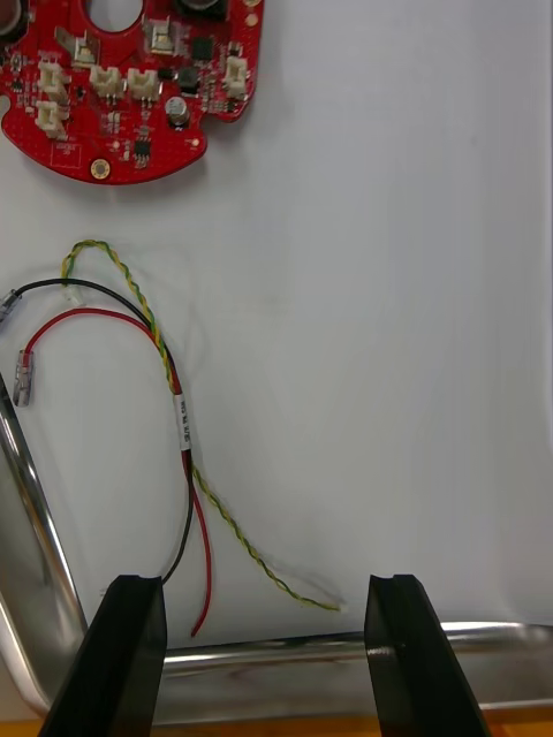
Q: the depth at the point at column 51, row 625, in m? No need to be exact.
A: I'd say 0.20 m.
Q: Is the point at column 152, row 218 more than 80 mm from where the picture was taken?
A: Yes.
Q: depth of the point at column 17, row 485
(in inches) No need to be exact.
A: 7 in or so.
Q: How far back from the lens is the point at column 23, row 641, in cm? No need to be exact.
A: Roughly 19 cm from the viewpoint.
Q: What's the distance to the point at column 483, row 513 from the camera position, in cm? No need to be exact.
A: Somewhere near 19 cm.
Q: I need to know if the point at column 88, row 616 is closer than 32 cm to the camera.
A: Yes.
